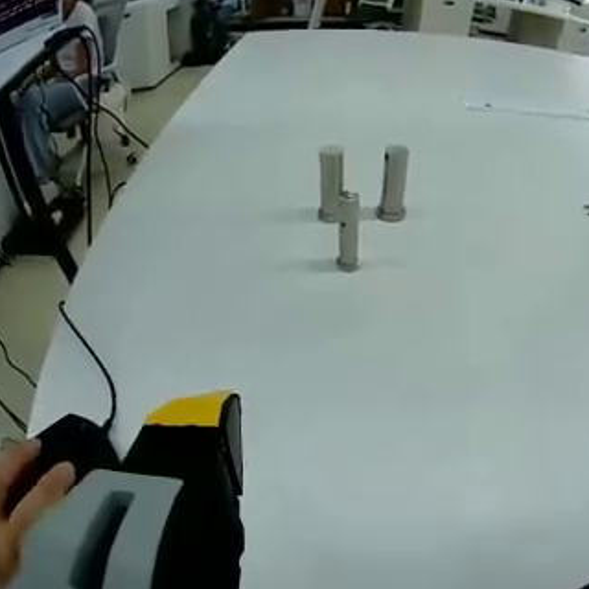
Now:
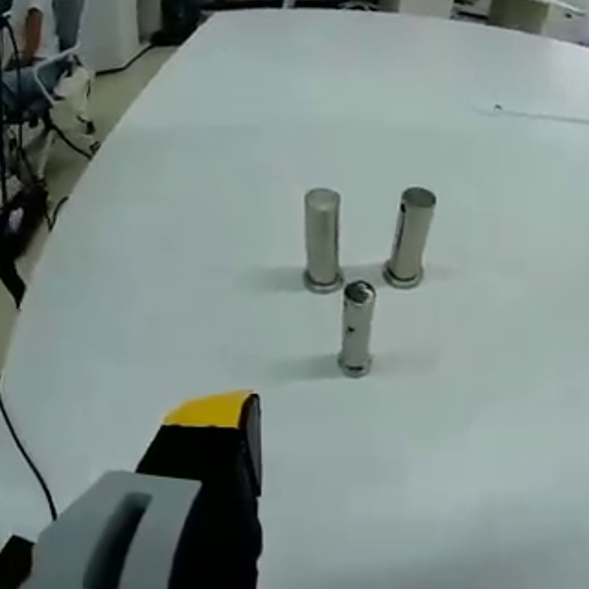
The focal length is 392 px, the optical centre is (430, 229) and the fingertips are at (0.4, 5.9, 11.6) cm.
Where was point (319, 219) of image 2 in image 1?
[329, 166]
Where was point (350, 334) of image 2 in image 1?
[343, 230]
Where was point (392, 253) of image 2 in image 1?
[382, 196]
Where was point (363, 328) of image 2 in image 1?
[352, 225]
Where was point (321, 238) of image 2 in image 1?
[330, 180]
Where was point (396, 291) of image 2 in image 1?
[385, 224]
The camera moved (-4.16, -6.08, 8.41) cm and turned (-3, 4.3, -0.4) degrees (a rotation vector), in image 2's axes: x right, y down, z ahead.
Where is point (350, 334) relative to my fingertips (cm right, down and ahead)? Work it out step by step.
In image 1: (343, 230)
Lens distortion: small
Corrected for the turn = (343, 230) rotated by (3, -4.3, 0.4) degrees = (311, 209)
Shift in y = 209 - 334 = -125 px
Pixels from centre = 209 - 229 = -20 px
Depth = (focal length · move down - pixels from centre · move ahead) / shift = (392 · (-6.08) - (-20) · 8.41) / (-125) = (-2383.36 - (-168.2)) / (-125) = -2215.16 / (-125) = 17.7 cm
Right of the camera ≈ -3.8 cm
Down from the camera ≈ 4.9 cm
From the fingertips = (right, down, depth) - fingertips = (-3.8, 4.9, 17.7) - (0.4, 5.9, 11.6) = (-4.2, -1.0, 6.1) cm
Between the fingers? no
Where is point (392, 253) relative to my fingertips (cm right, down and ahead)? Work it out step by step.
In image 1: (382, 196)
Lens distortion: small
Corrected for the turn = (382, 196) rotated by (3, -4.3, 0.4) degrees = (352, 174)
Shift in y = 174 - 253 = -79 px
Pixels from centre = 174 - 229 = -55 px
Depth = (focal length · move down - pixels from centre · move ahead) / shift = (392 · (-6.08) - (-55) · 8.41) / (-79) = (-2383.36 - (-462.55)) / (-79) = -1920.81 / (-79) = 24.3 cm
Right of the camera = (x - centre x) · depth / focal length = (392 - 430) · 24.3 / 392 = -2.4 cm
Down from the camera = (y - centre y) · depth / focal length = (253 - 229) · 24.3 / 392 = 1.5 cm
From the fingertips = (right, down, depth) - fingertips = (-2.4, 1.5, 24.3) - (0.4, 5.9, 11.6) = (-2.8, -4.4, 12.7) cm
Between the fingers? no
